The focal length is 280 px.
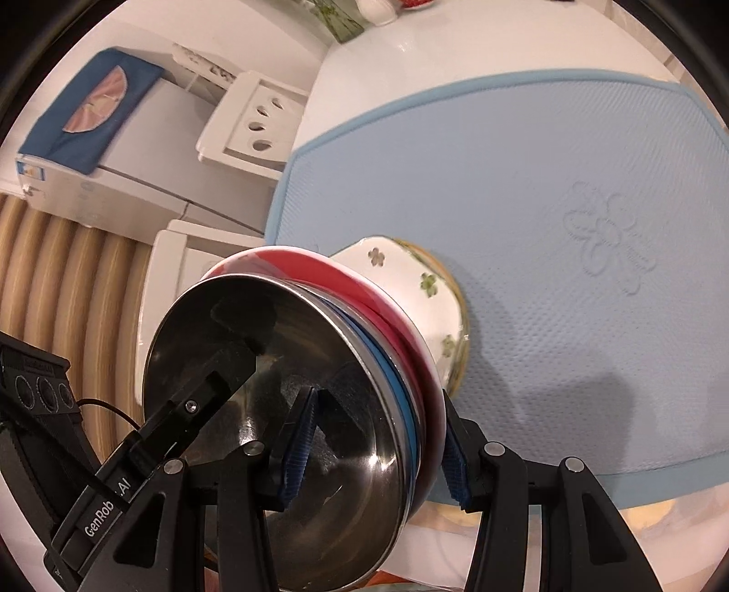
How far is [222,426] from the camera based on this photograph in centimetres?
13.4

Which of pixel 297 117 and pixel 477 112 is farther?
pixel 297 117

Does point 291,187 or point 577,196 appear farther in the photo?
point 291,187

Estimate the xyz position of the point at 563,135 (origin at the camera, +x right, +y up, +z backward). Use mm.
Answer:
(207, 196, -188)

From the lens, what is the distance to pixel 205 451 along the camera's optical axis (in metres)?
0.126

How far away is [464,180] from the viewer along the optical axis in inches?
9.80

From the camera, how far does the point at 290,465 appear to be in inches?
2.91

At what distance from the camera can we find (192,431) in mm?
94

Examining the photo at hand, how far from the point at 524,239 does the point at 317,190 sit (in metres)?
0.289

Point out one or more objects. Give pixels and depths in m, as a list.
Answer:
- desk mat (547, 182): 0.200 m

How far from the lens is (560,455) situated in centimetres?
16.5

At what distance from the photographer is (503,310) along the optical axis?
8.43 inches

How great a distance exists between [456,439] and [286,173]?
0.489 metres

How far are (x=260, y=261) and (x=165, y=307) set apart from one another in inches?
15.46

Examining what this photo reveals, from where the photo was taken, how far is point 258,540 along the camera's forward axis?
4.3cm

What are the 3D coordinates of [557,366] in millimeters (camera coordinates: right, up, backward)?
(150, -34, -182)

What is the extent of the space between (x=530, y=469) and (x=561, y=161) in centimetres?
27.7

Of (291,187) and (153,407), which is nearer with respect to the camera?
(153,407)
